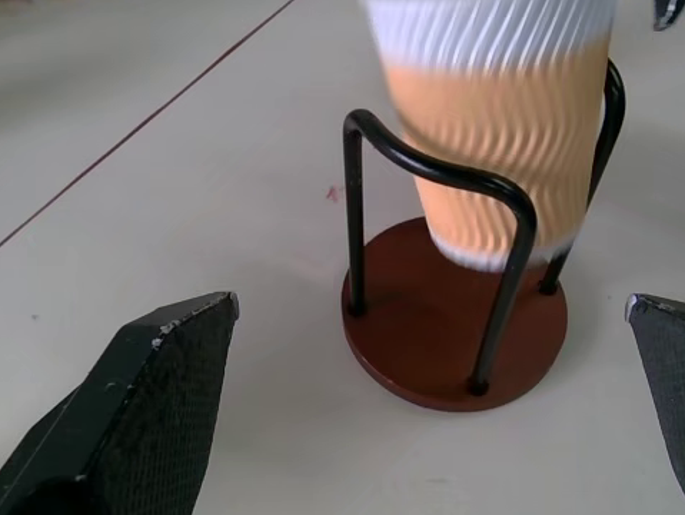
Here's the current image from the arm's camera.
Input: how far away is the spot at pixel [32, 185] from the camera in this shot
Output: 30.8 cm
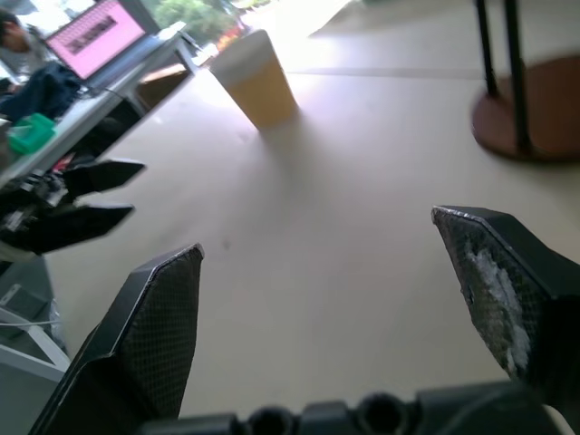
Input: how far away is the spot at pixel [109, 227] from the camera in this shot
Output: 31.0 cm
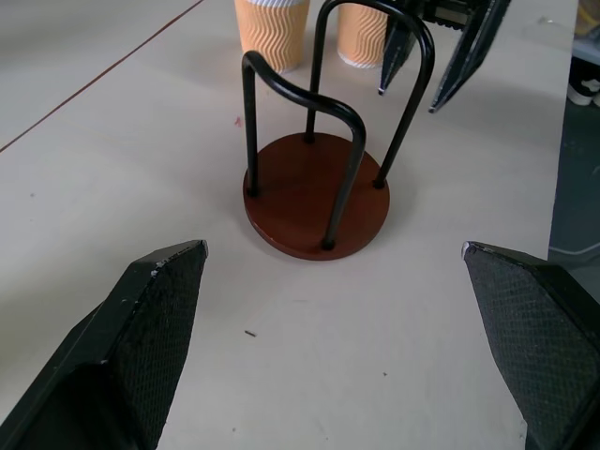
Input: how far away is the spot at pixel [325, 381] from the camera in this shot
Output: 19.6 cm
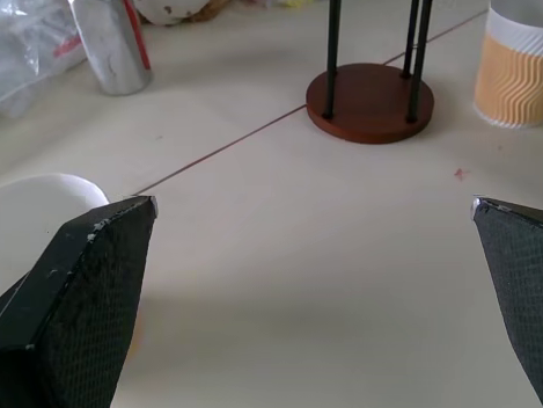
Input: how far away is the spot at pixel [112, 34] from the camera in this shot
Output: 33.9 cm
